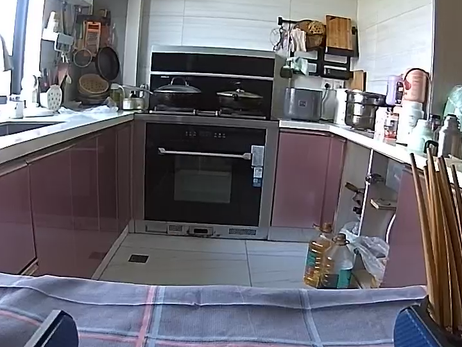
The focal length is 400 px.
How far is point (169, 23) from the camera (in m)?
2.765
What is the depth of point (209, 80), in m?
2.675
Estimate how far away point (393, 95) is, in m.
1.955
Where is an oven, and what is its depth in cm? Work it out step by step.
Position in the image: (208, 171)
Edge pixels: (141, 172), (273, 180)
Span in pixels = √((273 − 141)² + (180 − 172)²) = 132 px
Actual span ≈ 85.0 cm
Distance from the camera = focal length × actual span ÷ span in pixels = 400 × 85.0 ÷ 132 = 257.6 cm
